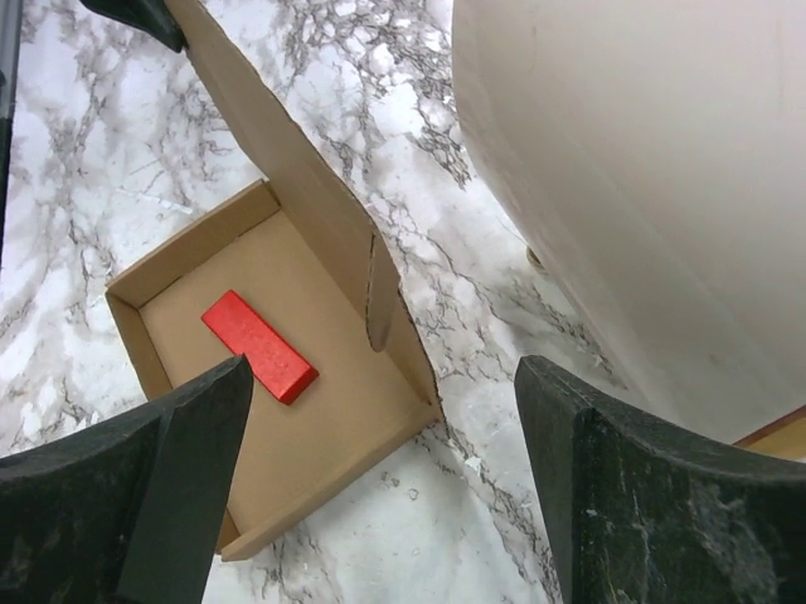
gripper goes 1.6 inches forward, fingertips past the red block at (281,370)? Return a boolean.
False

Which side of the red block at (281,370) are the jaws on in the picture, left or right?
Right

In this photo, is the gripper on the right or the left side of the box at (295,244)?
Right

